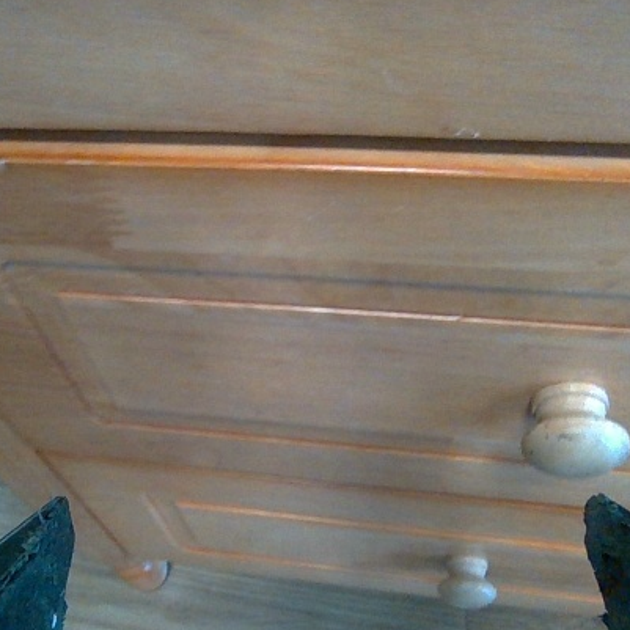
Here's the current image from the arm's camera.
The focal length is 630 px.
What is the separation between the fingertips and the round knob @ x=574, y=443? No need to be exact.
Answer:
0.08 m.
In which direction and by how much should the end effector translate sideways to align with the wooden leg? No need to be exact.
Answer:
0.09 m to the left.
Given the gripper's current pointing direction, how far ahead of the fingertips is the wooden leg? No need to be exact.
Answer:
0.24 m.
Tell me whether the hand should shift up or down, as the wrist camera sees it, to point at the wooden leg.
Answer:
Down.
